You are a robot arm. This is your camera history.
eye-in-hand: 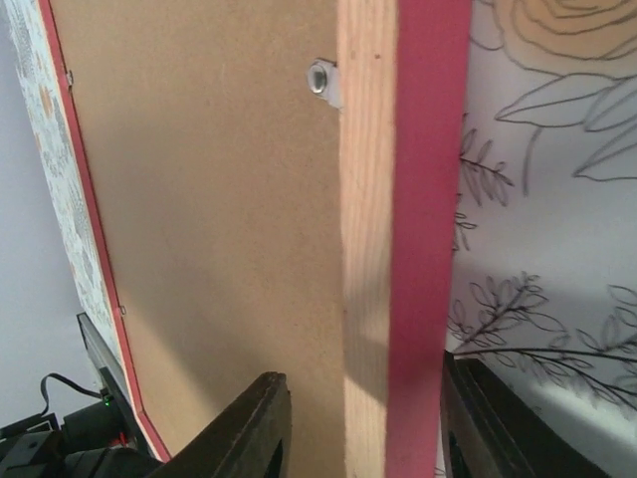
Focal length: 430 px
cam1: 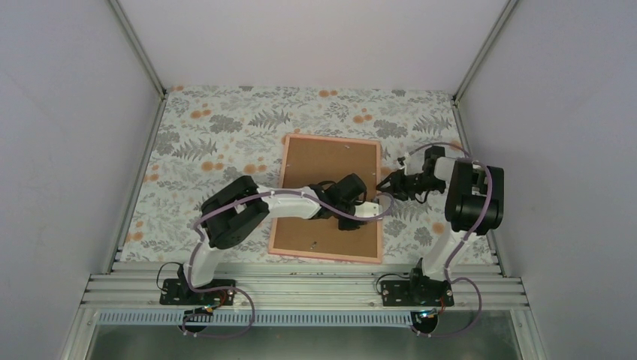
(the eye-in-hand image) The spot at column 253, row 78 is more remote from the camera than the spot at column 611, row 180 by 2.3 inches.
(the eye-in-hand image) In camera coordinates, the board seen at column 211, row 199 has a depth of 6.5 inches.
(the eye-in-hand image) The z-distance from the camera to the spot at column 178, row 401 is 11.2 inches.
